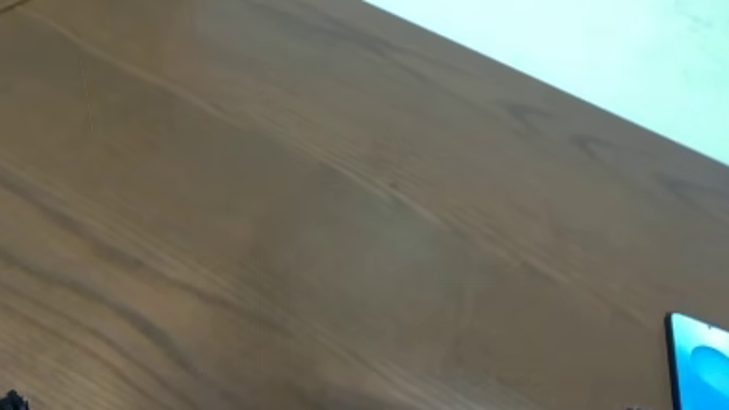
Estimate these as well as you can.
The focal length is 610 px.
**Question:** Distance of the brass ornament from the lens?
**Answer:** I can't spot any brass ornament.

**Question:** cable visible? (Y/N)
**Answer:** N.

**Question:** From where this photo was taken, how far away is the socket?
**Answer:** I can't find the socket in this picture.

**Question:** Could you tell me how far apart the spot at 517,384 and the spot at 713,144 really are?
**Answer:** 497 mm

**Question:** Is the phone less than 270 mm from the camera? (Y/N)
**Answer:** N.

